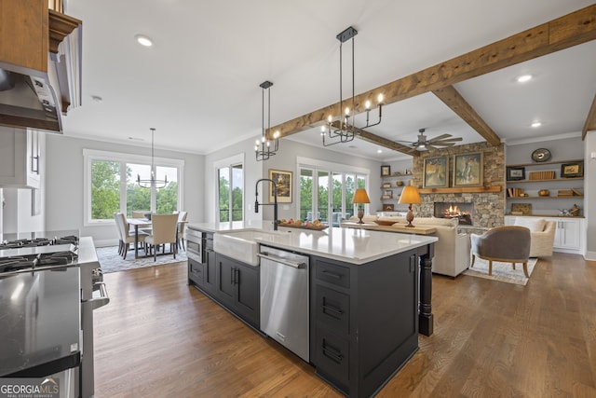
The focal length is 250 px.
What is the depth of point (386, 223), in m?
4.301
